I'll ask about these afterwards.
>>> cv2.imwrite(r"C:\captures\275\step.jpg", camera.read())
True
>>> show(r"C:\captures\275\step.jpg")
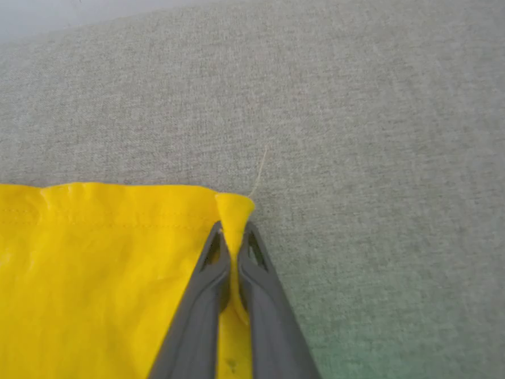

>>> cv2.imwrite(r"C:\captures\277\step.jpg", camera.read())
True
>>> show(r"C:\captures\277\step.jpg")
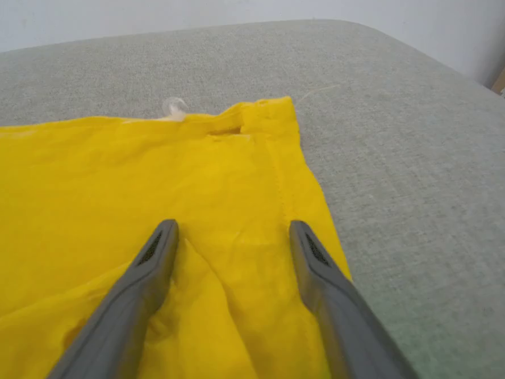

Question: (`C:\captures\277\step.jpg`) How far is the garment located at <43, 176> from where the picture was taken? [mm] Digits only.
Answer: 111

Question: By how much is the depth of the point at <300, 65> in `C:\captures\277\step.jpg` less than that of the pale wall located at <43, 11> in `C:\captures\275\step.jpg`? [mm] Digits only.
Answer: 39

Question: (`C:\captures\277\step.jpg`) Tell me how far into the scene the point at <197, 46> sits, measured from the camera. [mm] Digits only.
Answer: 240

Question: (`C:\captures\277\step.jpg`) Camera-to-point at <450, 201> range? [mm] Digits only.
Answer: 125

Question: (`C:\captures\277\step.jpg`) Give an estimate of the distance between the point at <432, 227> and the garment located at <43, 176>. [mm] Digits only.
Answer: 160

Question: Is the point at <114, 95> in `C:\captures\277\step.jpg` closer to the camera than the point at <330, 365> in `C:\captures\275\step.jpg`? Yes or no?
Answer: no

